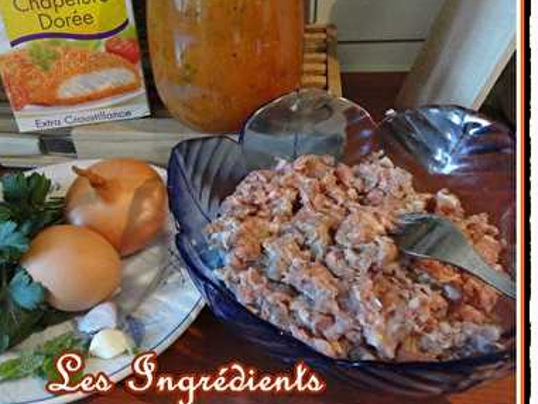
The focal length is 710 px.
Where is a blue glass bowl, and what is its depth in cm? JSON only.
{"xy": [349, 140], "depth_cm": 51.2}
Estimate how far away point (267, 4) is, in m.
0.480
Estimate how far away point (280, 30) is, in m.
0.494
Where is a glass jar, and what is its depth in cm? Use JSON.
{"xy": [223, 27], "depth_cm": 48.0}
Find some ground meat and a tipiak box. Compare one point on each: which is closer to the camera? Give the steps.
Ground meat: at (353, 263), depth ≈ 40.3 cm
Tipiak box: at (58, 26), depth ≈ 52.1 cm
Comparison: 40.3 < 52.1
Answer: ground meat
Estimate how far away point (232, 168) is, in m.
0.504
